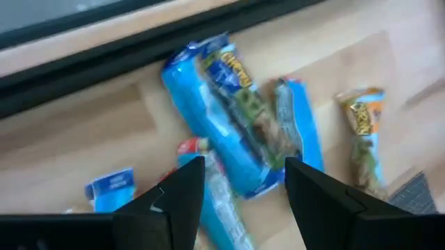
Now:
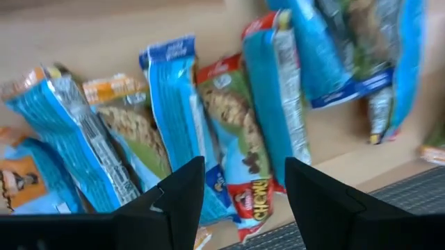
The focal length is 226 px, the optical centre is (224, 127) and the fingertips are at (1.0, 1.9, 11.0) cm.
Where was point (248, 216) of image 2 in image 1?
out of view
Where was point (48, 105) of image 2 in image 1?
out of view
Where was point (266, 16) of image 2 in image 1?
[190, 141]
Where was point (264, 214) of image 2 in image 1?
out of view
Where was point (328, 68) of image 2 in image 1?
[249, 169]
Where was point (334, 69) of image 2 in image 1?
[254, 168]
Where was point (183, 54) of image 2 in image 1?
[123, 184]
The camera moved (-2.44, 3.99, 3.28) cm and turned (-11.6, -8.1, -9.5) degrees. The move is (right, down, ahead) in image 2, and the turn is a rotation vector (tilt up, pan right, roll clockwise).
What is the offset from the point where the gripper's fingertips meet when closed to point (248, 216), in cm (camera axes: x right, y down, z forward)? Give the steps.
In image 1: out of view, so can't triangulate
Depth by eye ≈ 15.9 cm
Right of the camera = (x - centre x) · depth / focal length = (248 - 224) · 15.9 / 226 = 1.7 cm
Down from the camera = (y - centre y) · depth / focal length = (216 - 127) · 15.9 / 226 = 6.3 cm
Offset = (right, down, depth) - fingertips = (1.7, 6.3, 15.9) - (1.0, 1.9, 11.0) = (0.7, 4.4, 4.9) cm
Between the fingers? no
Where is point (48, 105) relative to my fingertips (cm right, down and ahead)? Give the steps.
In image 1: out of view, so can't triangulate
Depth by eye ≈ 12.8 cm
Right of the camera = (x - centre x) · depth / focal length = (48 - 224) · 12.8 / 226 = -10.0 cm
Down from the camera = (y - centre y) · depth / focal length = (105 - 127) · 12.8 / 226 = -1.2 cm
Offset = (right, down, depth) - fingertips = (-10.0, -1.2, 12.8) - (1.0, 1.9, 11.0) = (-11.0, -3.1, 1.8) cm
Between the fingers? no
